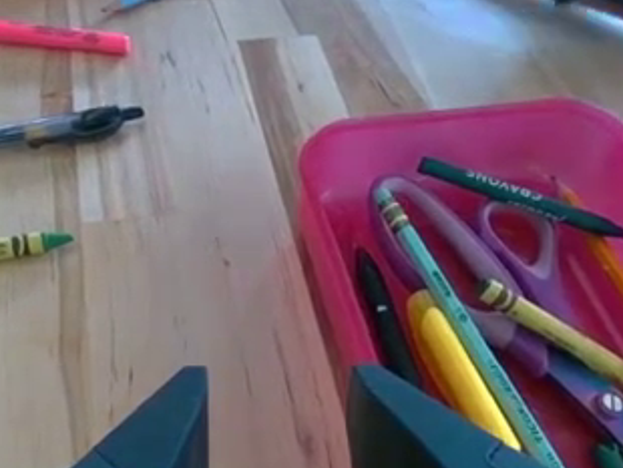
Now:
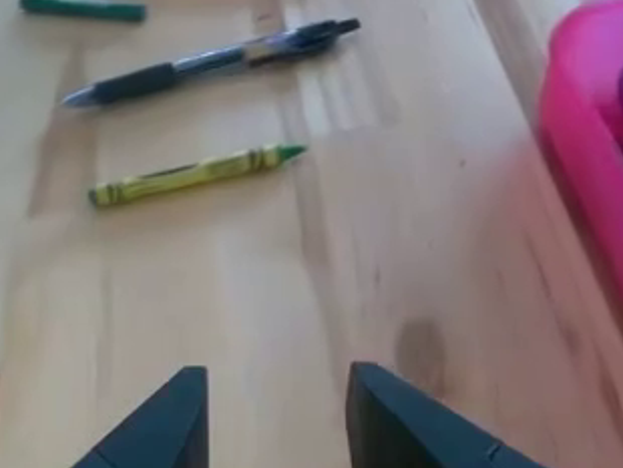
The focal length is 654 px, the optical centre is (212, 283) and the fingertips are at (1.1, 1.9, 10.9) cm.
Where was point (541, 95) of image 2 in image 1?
[300, 202]
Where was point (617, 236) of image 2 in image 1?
[353, 344]
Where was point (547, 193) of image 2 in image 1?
[301, 300]
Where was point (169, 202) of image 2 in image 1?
out of view
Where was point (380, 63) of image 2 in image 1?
[160, 154]
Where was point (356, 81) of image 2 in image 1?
[135, 170]
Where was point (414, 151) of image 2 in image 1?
[182, 247]
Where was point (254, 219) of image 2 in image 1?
[11, 310]
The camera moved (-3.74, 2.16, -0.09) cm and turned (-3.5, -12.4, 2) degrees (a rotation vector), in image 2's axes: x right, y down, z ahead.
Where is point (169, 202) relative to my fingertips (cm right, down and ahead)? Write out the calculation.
Match in image 1: out of view, so can't triangulate
Depth by eye: about 27.2 cm
Right of the camera = (x - centre x) * depth / focal length = (169 - 212) * 27.2 / 654 = -1.8 cm
Down from the camera = (y - centre y) * depth / focal length = (202 - 283) * 27.2 / 654 = -3.4 cm
Offset = (right, down, depth) - fingertips = (-1.8, -3.4, 27.2) - (1.1, 1.9, 10.9) = (-2.9, -5.3, 16.3) cm
Is that point where the fingertips would close? no
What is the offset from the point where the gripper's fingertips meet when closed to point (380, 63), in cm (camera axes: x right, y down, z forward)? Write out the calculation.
Match in image 1: (160, 154)
Lens distortion: small
With the camera's turn undone = (160, 154) rotated by (3.5, 12.4, -2) degrees = (297, 110)
Shift in x = 297 - 380 = -83 px
Pixels from centre = 297 - 212 = 85 px
Depth = (focal length * move right - pixels from centre * move ahead) / shift = (654 * (-3.74) - 85 * (-0.09)) / (-83) = (-2445.96 - (-7.65)) / (-83) = -2438.31 / (-83) = 29.4 cm
Right of the camera = (x - centre x) * depth / focal length = (380 - 212) * 29.4 / 654 = 7.6 cm
Down from the camera = (y - centre y) * depth / focal length = (63 - 283) * 29.4 / 654 = -9.9 cm
Offset = (right, down, depth) - fingertips = (7.6, -9.9, 29.4) - (1.1, 1.9, 10.9) = (6.5, -11.8, 18.5) cm
Is that point where the fingertips would close? no
